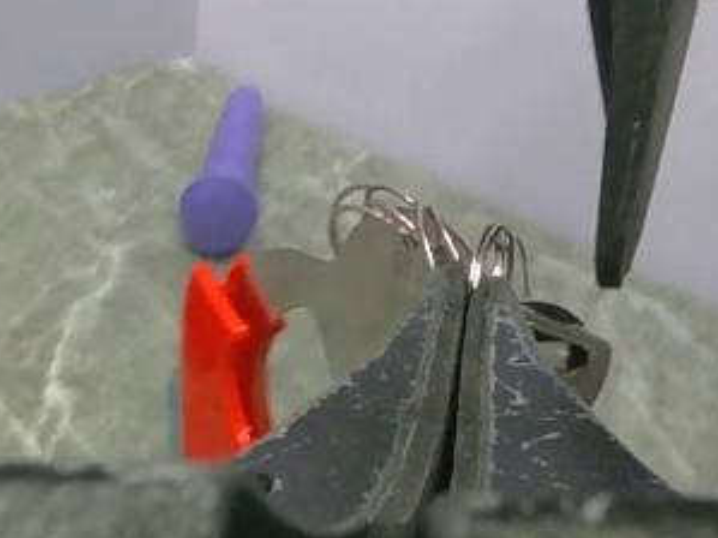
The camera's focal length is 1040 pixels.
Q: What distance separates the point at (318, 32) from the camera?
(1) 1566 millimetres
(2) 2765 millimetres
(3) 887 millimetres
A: (3)
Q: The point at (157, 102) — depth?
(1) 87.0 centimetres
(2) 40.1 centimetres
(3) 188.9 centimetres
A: (1)
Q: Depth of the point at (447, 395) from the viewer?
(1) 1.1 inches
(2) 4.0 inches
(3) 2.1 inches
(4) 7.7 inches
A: (2)
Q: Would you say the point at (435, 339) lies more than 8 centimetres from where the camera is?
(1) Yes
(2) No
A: (1)
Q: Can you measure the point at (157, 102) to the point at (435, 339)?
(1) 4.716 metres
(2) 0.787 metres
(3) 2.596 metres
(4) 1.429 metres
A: (2)
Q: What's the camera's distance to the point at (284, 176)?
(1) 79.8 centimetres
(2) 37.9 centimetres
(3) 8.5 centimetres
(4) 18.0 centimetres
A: (1)
